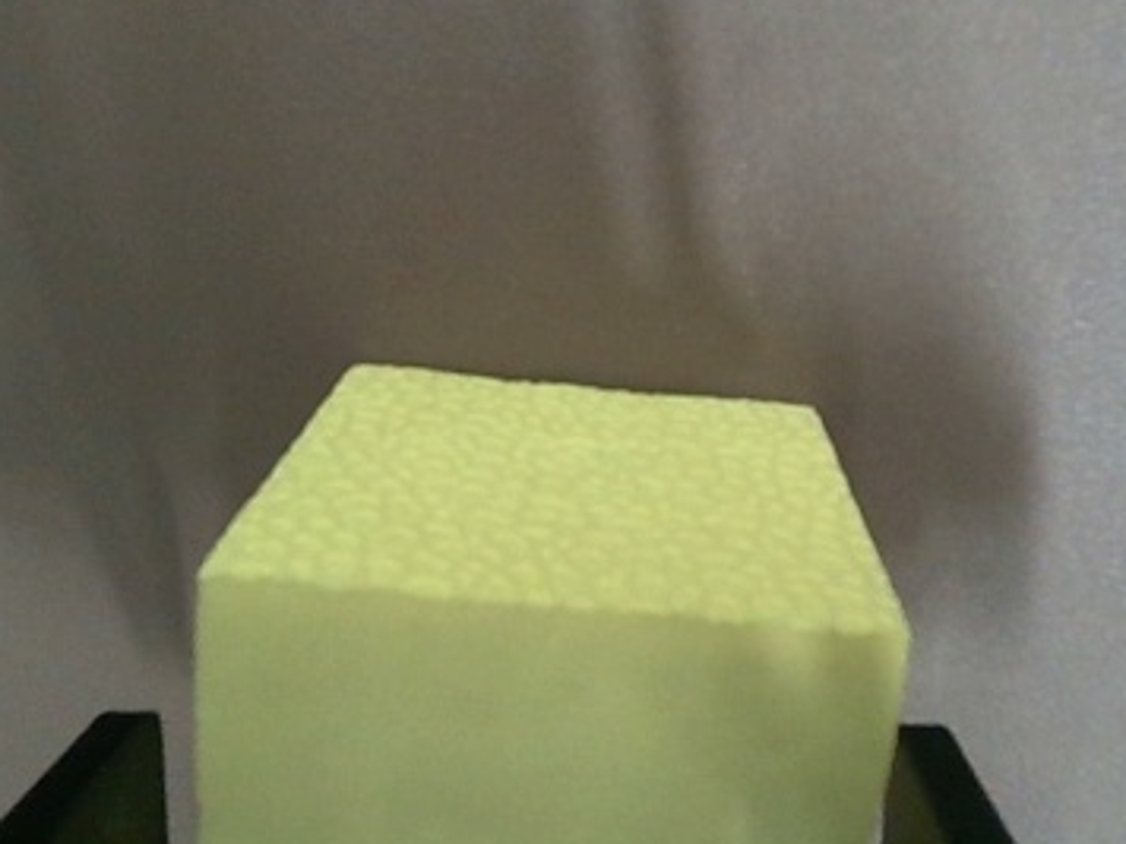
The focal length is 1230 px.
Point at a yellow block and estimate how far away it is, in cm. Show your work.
Position in the image: (555, 649)
Endpoints: (199, 716), (892, 721)
Size in the image = √((892 − 199)² + (721 − 716)²) = 693 px
Physical size ≈ 5.9 cm
Depth = focal length × physical size / size in the image = 1230 × 5.9 / 693 = 10.5 cm
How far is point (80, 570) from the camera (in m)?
0.178
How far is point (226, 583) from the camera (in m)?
0.103
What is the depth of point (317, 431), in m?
0.137
